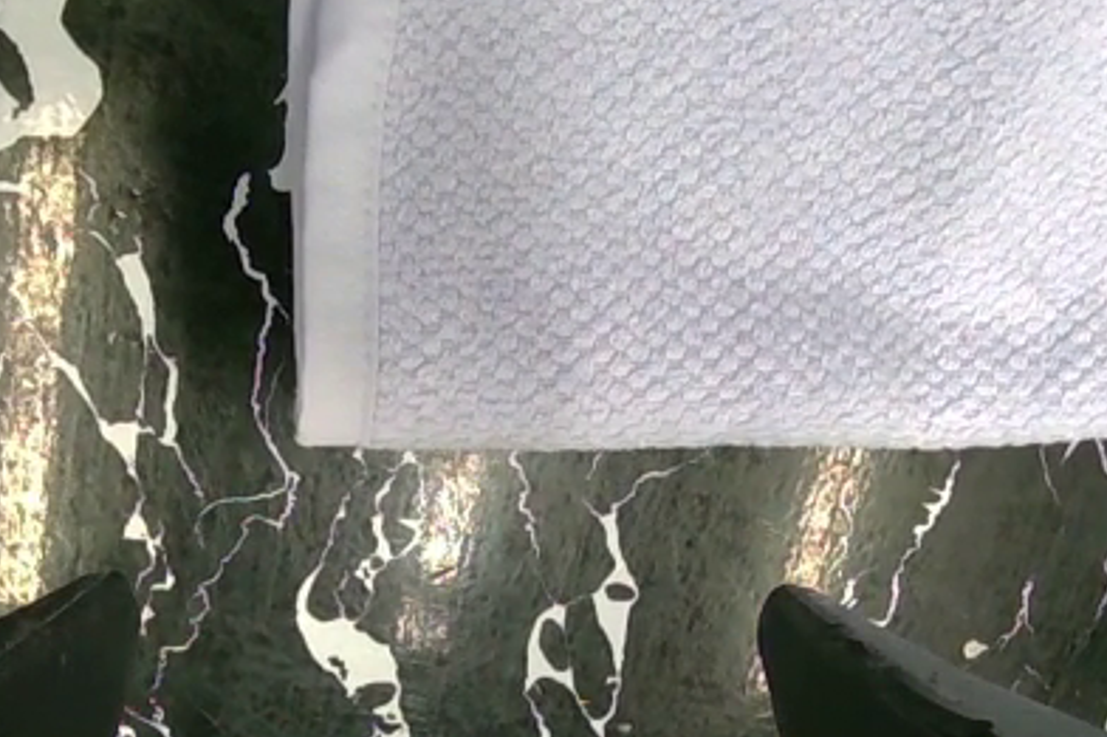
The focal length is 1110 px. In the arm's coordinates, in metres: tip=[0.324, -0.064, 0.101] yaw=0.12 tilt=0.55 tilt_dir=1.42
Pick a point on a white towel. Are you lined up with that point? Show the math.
White towel: pixel (591, 224)
Where the gripper would land: (393, 452)
Offset right in the picture ~ 0.038 m
Offset up in the picture ~ 0.043 m
Picture right, in the arm's axes = (cos(yaw), sin(yaw)) = (cos(0.12), sin(0.12)) = (0.993, 0.120)
Picture up, in the arm's axes = (-sin(yaw), cos(yaw)) = (-0.120, 0.993)
Move = offset right * picture right + offset up * picture up = 0.038 * (0.993, 0.120) + 0.043 * (-0.120, 0.993) = (0.033, 0.047) m
Goal = tip + move = (0.324, -0.064) + (0.033, 0.047) = (0.357, -0.017) m
Length of the move = sqrt(0.033**2 + 0.047**2) = 0.057 m
Lined up (within 0.02 m)? 0.057 >= 0.02, so no
